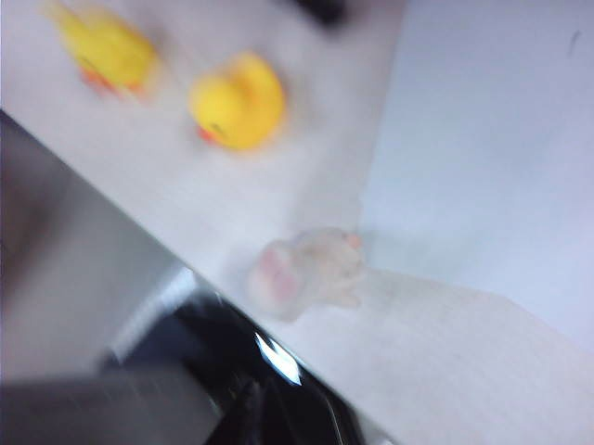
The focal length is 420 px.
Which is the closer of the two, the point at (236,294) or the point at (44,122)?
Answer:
point at (236,294)
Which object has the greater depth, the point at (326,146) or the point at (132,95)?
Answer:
point at (132,95)
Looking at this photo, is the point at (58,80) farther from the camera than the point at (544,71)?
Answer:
yes
